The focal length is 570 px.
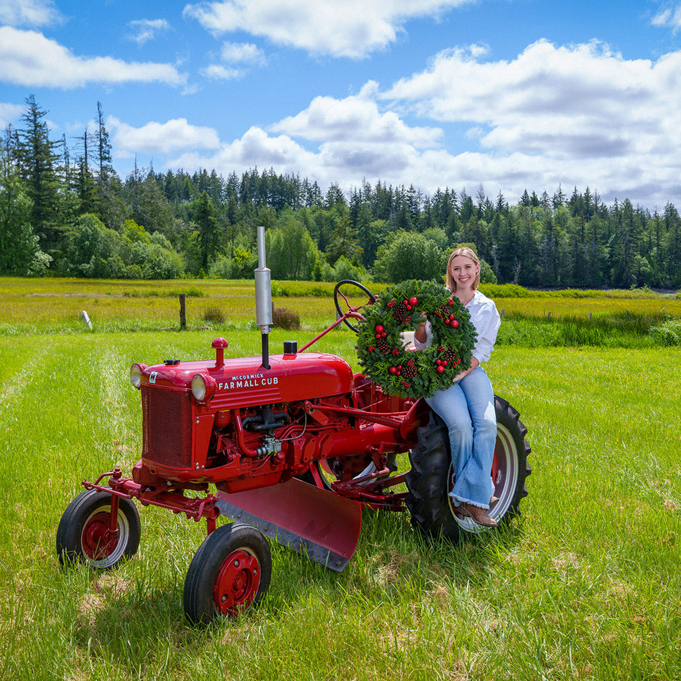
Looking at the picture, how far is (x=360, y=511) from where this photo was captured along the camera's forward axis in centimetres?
374

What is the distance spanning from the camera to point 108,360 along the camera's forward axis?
12.7 meters

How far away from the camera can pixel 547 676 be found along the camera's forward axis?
2.53 metres

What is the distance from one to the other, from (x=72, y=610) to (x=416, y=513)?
2.10 meters

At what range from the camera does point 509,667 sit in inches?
101

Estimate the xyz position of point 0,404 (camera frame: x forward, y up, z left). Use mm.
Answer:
(8359, -926, 4961)

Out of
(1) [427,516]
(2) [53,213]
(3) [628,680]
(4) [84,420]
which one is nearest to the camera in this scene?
(3) [628,680]

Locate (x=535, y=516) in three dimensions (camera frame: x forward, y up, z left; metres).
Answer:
(4.34, -1.33, -1.48)

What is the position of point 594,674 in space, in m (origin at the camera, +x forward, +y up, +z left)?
(2.56, -1.49, -1.14)

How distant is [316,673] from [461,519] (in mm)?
1819

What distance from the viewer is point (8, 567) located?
3623 mm

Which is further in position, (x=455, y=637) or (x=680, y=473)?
(x=680, y=473)

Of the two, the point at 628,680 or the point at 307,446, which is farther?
the point at 307,446

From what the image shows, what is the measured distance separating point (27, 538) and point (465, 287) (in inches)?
140

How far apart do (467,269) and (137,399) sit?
6.15m

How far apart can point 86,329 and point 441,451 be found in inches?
837

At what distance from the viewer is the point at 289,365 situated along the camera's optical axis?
3.76 meters

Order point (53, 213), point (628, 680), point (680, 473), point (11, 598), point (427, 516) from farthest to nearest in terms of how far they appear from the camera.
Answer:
point (53, 213)
point (680, 473)
point (427, 516)
point (11, 598)
point (628, 680)

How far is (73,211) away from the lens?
226ft

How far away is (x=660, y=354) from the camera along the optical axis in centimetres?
1502

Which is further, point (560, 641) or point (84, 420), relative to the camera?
point (84, 420)

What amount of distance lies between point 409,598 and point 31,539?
265 cm

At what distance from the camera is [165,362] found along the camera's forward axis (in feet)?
11.6
